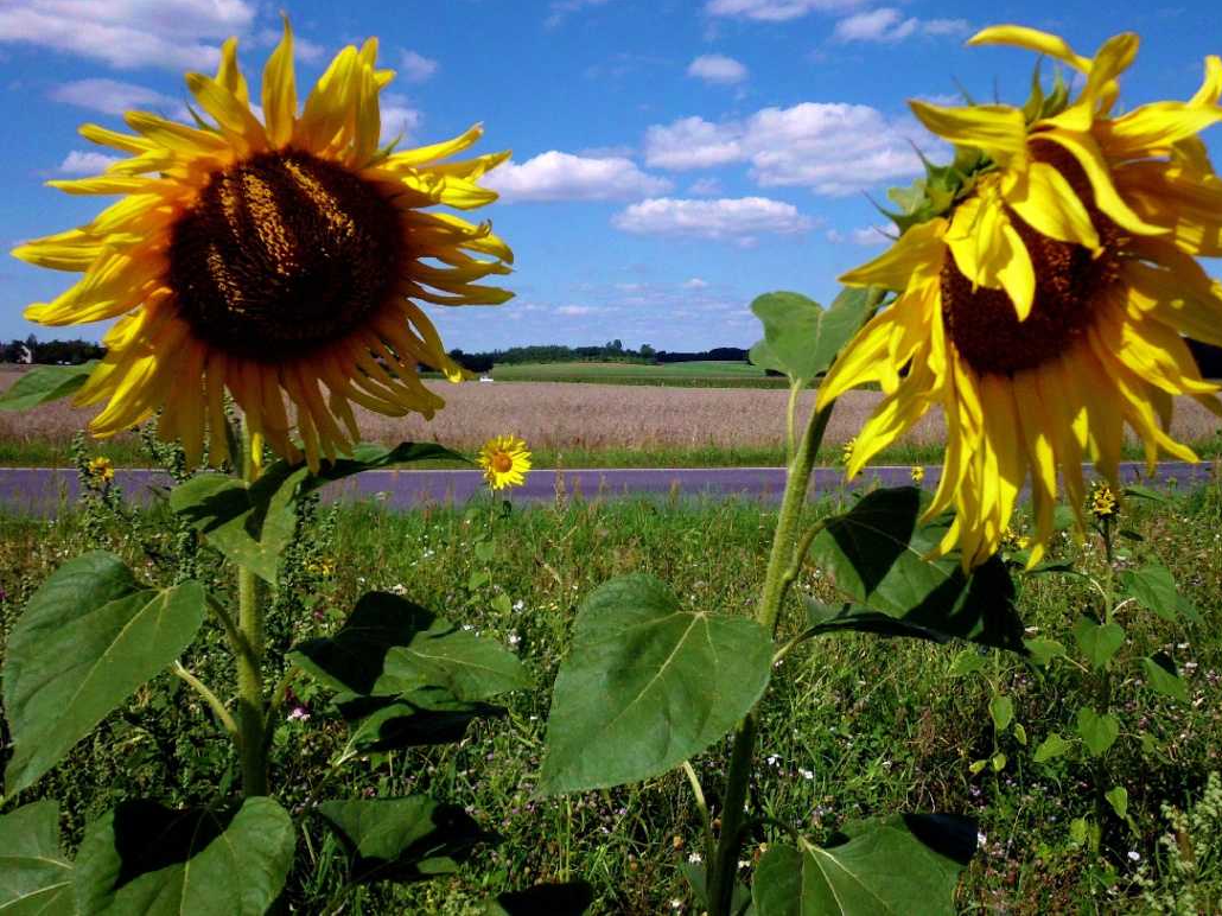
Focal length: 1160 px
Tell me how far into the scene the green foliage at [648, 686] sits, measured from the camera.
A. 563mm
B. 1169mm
A. 563mm
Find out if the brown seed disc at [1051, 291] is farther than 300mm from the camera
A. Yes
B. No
A. Yes
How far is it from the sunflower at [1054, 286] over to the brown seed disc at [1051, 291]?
3mm
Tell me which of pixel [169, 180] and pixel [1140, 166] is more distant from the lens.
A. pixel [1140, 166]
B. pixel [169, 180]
B. pixel [169, 180]
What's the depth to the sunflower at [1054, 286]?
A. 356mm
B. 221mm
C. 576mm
C. 576mm
